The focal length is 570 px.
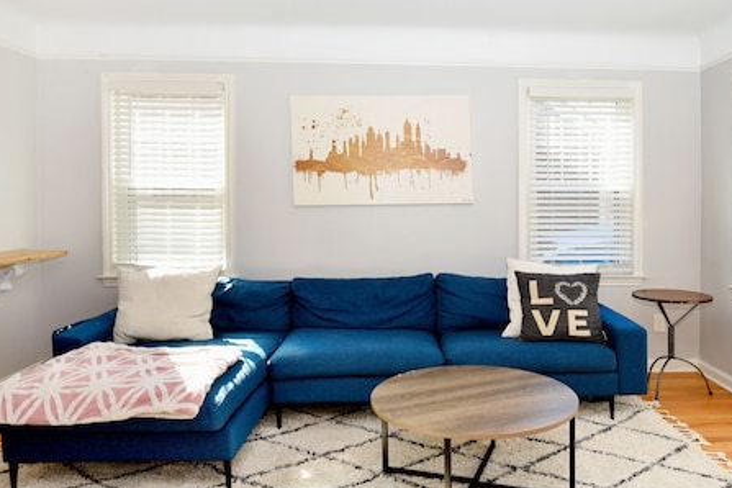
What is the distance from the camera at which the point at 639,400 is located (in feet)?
11.2

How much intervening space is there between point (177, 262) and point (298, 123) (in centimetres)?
128

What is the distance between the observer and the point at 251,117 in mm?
4031

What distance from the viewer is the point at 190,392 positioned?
97.2 inches

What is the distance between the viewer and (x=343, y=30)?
393 centimetres

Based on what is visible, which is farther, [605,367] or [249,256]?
[249,256]

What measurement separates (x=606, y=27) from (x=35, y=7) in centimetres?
368

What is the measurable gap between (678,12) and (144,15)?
342 cm

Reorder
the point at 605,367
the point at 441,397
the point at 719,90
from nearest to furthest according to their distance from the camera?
the point at 441,397 < the point at 605,367 < the point at 719,90

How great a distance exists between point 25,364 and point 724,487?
4.20m

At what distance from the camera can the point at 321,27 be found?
3.90m

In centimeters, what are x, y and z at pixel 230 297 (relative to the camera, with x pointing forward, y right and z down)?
(375, -86, 34)

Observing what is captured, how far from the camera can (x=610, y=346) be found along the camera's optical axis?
317cm

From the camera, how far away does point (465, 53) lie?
12.9 ft

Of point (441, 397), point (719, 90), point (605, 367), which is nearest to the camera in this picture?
point (441, 397)

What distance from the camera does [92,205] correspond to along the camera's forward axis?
4.12 metres

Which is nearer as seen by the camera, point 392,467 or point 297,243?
point 392,467

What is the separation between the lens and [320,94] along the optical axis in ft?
13.1

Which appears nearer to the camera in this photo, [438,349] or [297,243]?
[438,349]

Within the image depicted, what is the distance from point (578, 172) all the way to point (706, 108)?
3.34 feet

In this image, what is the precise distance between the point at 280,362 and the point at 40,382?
109 centimetres

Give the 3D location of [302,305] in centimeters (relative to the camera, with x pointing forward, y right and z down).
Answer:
(378, -41, 40)

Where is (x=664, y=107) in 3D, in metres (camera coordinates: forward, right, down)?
(3.90, 2.16, -1.00)
